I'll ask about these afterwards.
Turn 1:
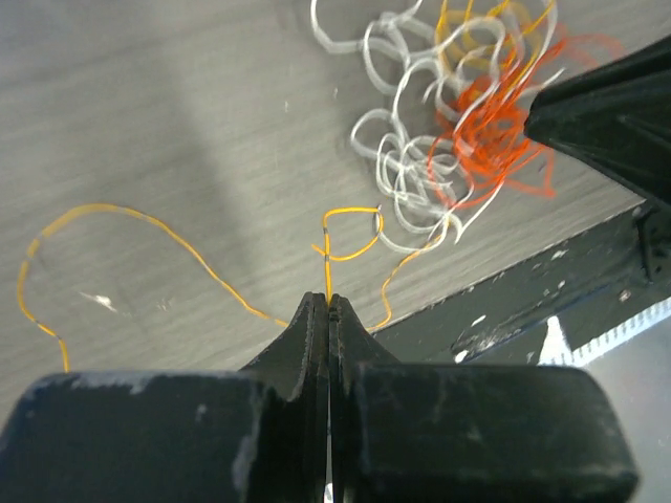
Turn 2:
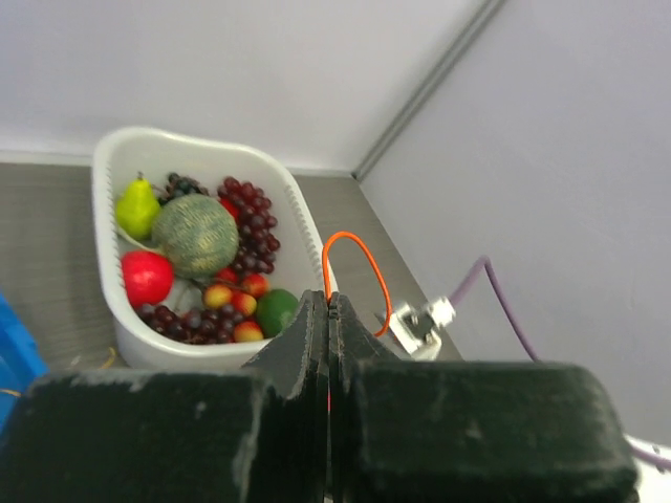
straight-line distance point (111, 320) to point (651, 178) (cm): 82
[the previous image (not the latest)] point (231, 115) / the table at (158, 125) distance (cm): 4
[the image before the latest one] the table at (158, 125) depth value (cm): 24
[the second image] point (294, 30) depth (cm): 67
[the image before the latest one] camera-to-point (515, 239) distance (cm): 34
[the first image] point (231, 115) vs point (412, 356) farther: point (412, 356)
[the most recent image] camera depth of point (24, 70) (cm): 54
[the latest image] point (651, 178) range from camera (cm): 63
